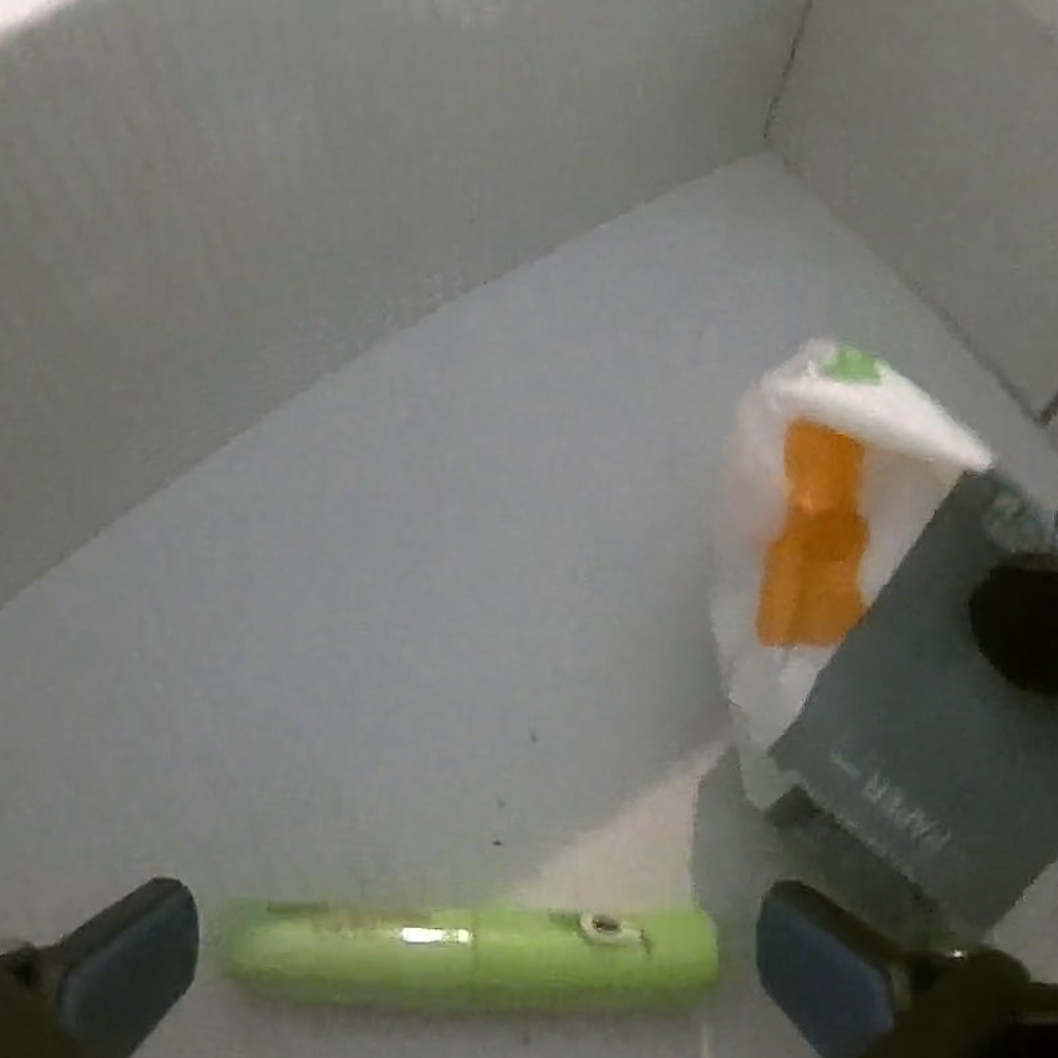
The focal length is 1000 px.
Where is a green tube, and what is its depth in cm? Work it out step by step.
Position in the image: (435, 962)
Edge pixels: (225, 956), (716, 960)
Span in the image = √((716 - 225)² + (960 - 956)²) = 491 px
Physical span ≈ 7.6 cm
Distance from the camera = focal length × physical span / span in the image = 1000 × 7.6 / 491 = 15.5 cm
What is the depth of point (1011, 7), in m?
0.157
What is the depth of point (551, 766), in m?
0.169
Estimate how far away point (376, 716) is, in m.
0.170
